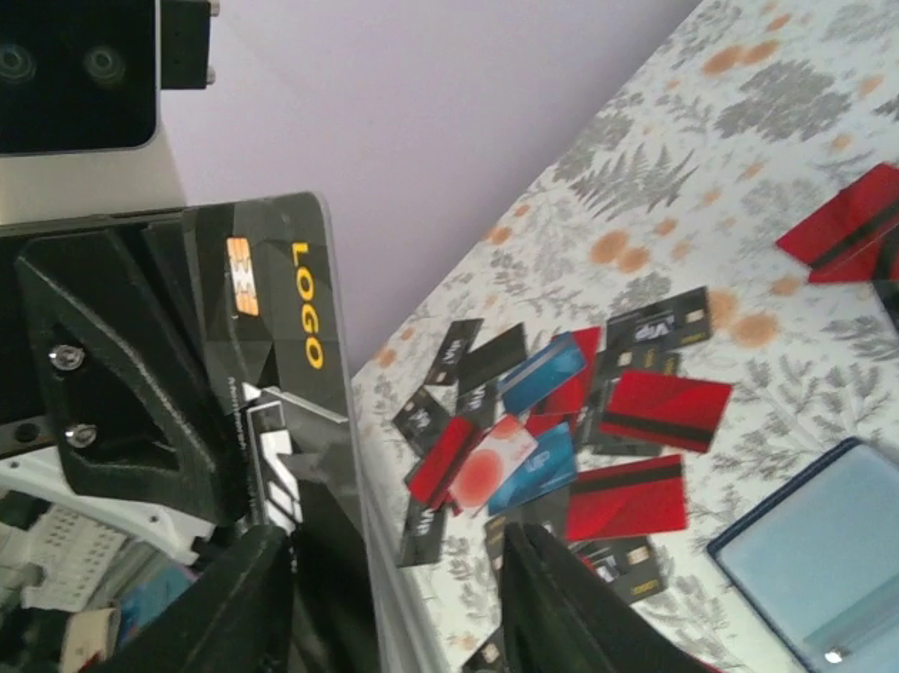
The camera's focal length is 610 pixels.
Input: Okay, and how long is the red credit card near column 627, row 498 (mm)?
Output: roughly 81 mm
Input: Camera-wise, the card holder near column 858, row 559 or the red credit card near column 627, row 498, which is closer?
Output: the card holder
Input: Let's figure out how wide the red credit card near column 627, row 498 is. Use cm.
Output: roughly 4.8 cm
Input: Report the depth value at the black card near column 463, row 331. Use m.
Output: roughly 0.680 m
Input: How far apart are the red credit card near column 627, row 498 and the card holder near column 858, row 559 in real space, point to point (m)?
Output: roughly 0.142 m
